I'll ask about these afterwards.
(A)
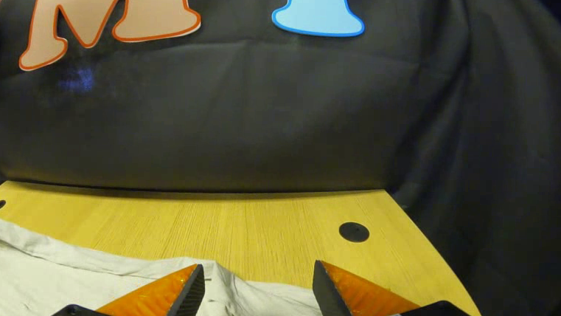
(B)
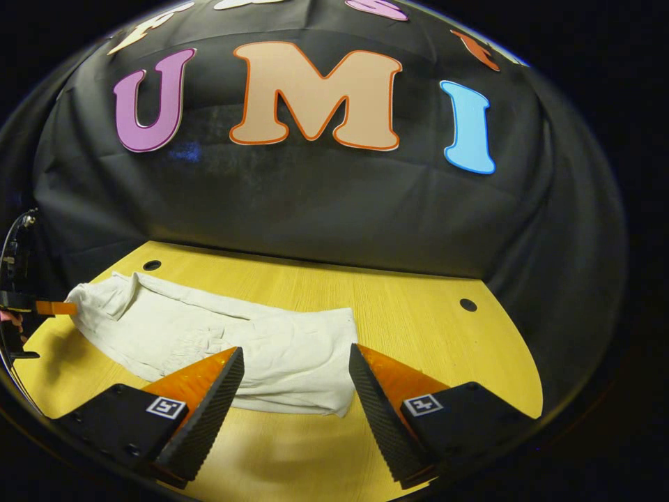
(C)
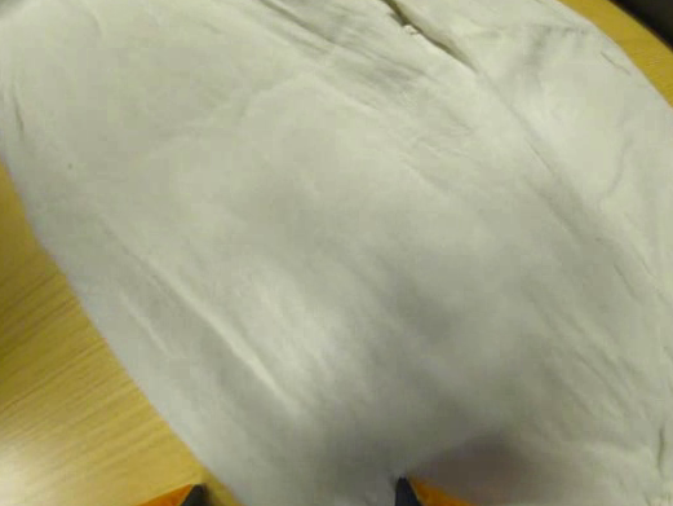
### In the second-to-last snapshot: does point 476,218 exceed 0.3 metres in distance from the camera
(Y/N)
Y.

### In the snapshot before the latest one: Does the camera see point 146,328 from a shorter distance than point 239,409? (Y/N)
N.

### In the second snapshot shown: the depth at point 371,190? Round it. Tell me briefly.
0.48 metres, roughly.

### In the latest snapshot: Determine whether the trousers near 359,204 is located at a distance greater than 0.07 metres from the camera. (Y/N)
Y.

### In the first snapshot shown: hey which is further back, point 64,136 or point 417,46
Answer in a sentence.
Point 417,46 is further away.

